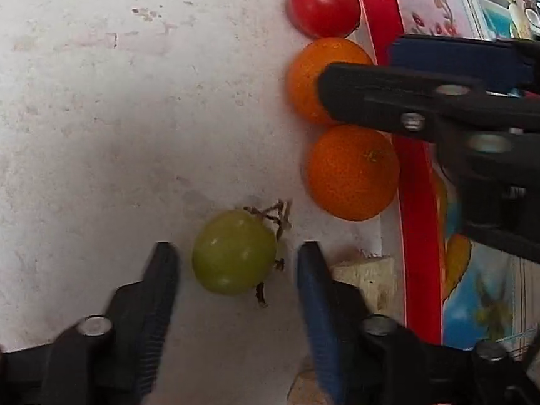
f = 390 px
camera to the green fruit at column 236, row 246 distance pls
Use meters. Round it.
That's 0.11 m.
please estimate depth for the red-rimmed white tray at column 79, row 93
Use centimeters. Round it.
Looks like 14 cm.
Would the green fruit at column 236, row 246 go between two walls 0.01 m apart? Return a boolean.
False
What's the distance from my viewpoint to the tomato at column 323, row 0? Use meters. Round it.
It's about 0.15 m away.
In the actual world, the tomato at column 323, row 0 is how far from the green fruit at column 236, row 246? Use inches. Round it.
Roughly 4 in in a straight line.
